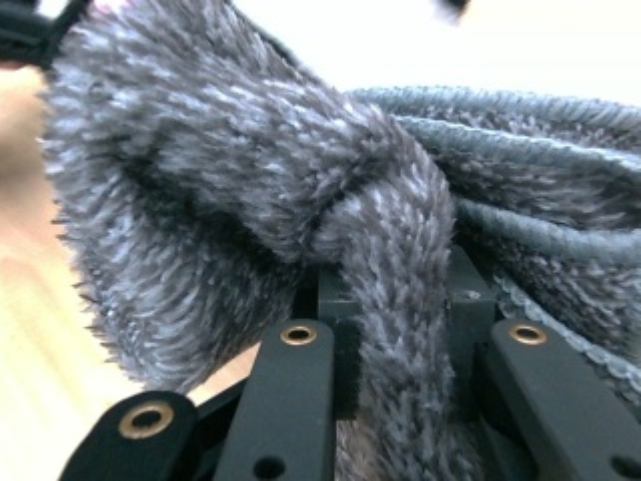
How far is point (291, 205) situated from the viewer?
0.270 feet

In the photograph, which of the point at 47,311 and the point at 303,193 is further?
the point at 47,311

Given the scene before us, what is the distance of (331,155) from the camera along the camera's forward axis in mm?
77

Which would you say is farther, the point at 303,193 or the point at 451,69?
the point at 451,69

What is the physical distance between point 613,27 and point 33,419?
1.099ft

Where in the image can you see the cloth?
[399, 261]

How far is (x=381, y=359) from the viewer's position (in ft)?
0.243

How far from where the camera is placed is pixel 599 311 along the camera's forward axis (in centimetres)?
8.1

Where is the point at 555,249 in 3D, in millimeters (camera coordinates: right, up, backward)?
(47, -2, -83)

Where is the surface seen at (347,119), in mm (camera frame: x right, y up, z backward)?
(5, 21, -77)

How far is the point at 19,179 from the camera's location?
302 millimetres

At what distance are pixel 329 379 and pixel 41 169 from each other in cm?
30.8

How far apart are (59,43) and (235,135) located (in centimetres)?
17.9

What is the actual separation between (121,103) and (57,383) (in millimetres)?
173

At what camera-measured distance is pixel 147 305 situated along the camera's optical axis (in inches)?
3.79

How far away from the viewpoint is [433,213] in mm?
76

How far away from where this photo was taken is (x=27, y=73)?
38.3 cm

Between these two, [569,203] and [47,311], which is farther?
[47,311]
